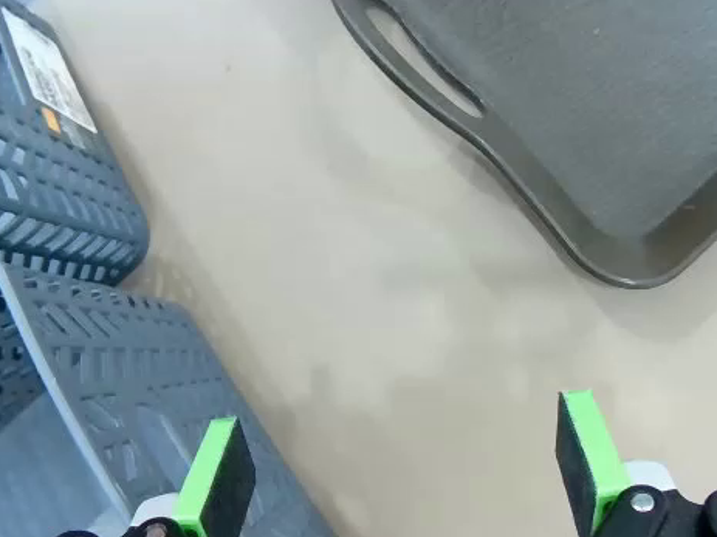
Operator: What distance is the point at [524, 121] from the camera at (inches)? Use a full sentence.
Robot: Relative to the camera, the point at [524, 121] sits at a depth of 9.4 in.
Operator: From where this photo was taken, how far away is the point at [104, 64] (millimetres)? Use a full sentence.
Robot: From the lens, the point at [104, 64] is about 299 mm away.
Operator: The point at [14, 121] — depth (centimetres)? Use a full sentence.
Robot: Measured from the camera, the point at [14, 121] is 19.4 cm away.
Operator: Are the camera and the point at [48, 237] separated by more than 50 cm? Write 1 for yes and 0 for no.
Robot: 0
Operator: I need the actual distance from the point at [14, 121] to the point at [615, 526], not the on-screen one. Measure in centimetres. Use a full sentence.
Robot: Between the point at [14, 121] and the point at [615, 526], the distance is 23.8 cm.
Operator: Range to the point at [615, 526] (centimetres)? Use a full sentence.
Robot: From the viewpoint of this photo, the point at [615, 526] is 8.1 cm away.
